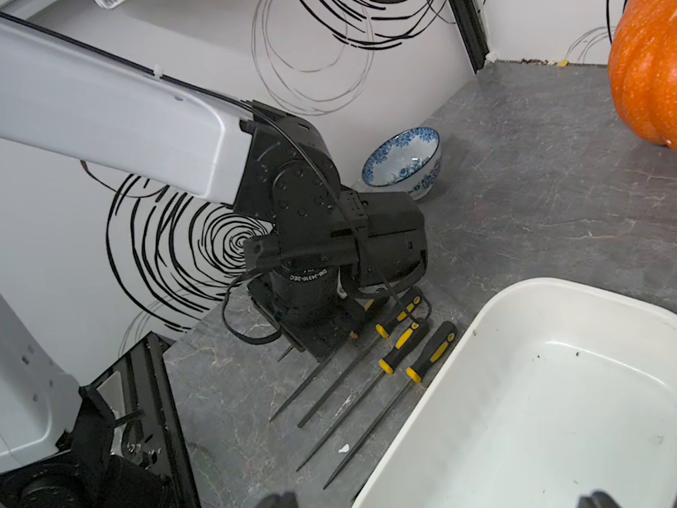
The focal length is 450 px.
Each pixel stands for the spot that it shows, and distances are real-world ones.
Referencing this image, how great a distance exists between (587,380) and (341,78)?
1.985 feet

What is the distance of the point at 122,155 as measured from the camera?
29.7 centimetres

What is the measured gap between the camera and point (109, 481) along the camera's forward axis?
0.44 meters

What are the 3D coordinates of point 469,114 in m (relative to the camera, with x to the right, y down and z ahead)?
(0.214, -0.212, 0.698)

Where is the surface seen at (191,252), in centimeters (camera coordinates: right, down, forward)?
(-21.4, -0.2, 75.1)

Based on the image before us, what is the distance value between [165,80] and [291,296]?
167 millimetres

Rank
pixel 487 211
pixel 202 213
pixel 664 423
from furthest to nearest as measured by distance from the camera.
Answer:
pixel 202 213 → pixel 487 211 → pixel 664 423

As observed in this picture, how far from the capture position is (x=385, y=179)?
64.6 cm

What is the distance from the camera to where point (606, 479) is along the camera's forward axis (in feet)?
0.86

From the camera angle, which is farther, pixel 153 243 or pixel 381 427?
pixel 153 243

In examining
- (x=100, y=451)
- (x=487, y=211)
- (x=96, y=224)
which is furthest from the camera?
(x=96, y=224)

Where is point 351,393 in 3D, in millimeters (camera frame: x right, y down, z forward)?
(16, 130, 449)

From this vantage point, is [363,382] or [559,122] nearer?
[363,382]

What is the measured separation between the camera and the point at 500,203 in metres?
0.51

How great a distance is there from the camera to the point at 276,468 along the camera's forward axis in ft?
1.45

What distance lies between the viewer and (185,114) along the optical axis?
29.2cm

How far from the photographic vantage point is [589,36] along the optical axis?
613 millimetres

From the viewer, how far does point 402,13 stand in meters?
0.76

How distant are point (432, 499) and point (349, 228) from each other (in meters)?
0.20

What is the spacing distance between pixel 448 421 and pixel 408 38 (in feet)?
2.17

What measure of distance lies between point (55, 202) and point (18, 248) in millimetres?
68

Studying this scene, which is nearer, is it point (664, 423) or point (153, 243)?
point (664, 423)

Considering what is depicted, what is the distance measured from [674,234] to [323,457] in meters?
0.37
